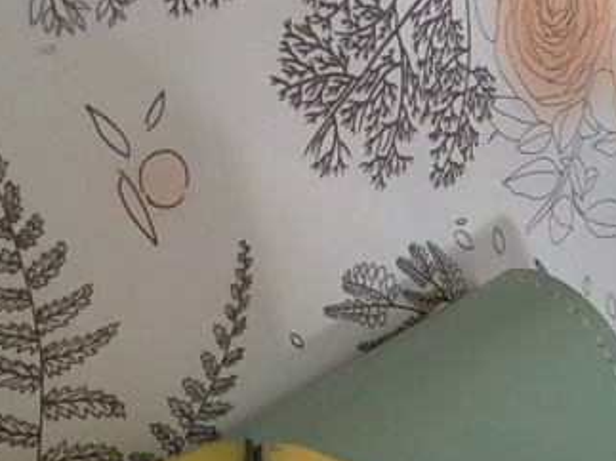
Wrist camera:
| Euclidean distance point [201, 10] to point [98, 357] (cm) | 4.5 |
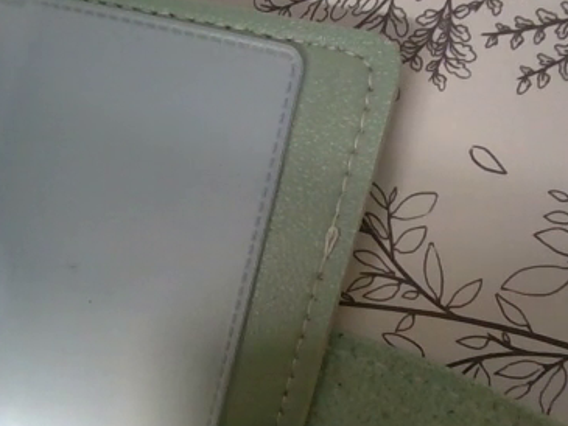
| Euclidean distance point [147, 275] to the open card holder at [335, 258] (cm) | 3.0 |
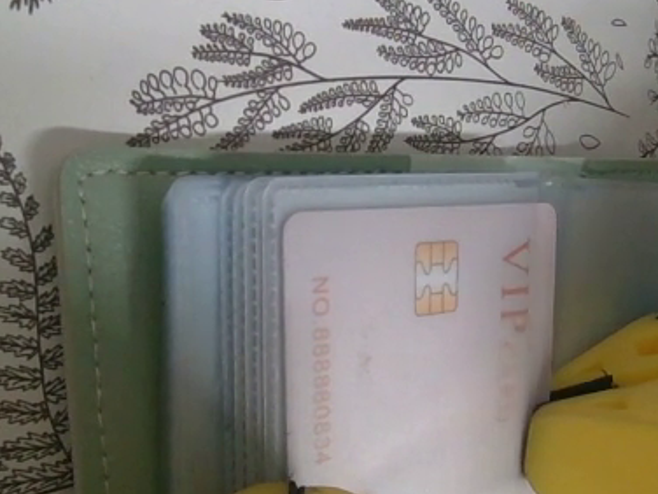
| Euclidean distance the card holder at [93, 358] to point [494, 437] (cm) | 6.7 |
